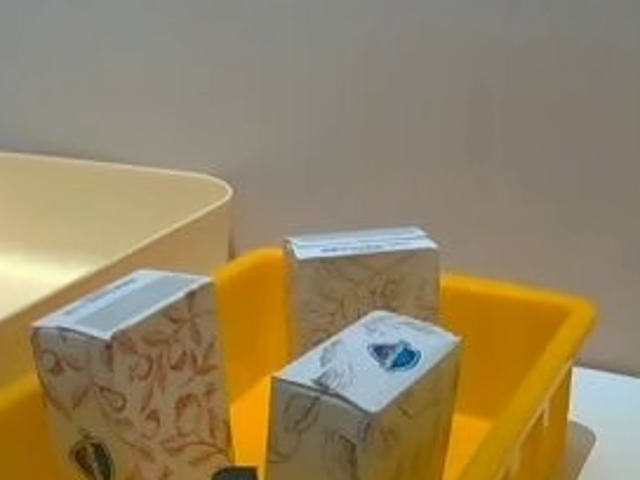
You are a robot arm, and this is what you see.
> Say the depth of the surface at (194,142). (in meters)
0.594 m
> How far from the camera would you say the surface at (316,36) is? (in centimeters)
53.2 cm
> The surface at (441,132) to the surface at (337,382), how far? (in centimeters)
27.4 cm
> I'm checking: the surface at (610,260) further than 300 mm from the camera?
Yes
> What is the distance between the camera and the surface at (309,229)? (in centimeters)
57.3 cm
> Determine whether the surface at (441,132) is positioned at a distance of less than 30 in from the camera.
Yes
